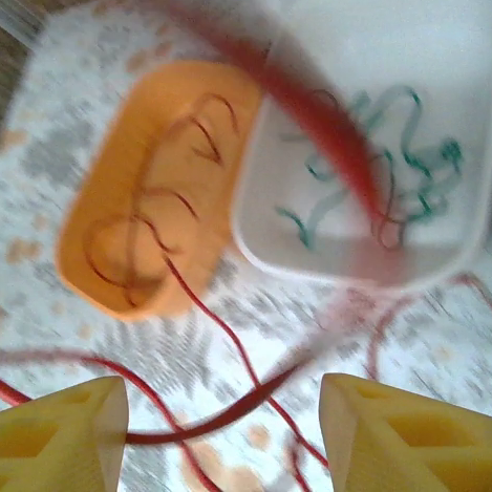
From the camera's view, does the white tray @ x=441, y=43 sit to the right or to the left of the orange tray @ x=156, y=190?
right
In the image, which vertical direction moves the gripper away from the white tray @ x=441, y=43?
down
The orange tray @ x=156, y=190 won't move. To reach it, does the white tray @ x=441, y=43 go up or down in the image?
down
would the gripper's fingertips end up beyond the white tray @ x=441, y=43 after going 0.1 metres forward?
No
